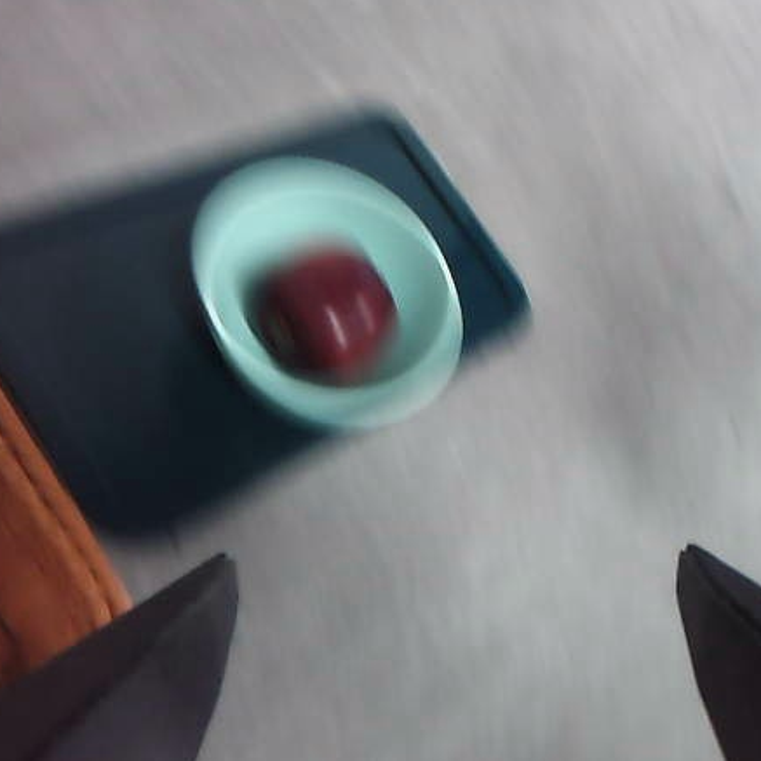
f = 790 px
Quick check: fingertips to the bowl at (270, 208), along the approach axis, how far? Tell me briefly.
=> Approximately 30.0 cm.
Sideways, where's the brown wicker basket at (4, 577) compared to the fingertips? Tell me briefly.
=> Approximately 16.5 cm to the left.
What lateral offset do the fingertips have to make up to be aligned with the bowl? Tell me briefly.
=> About 9.7 cm to the left, I think.
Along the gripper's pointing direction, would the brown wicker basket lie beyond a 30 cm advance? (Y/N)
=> N
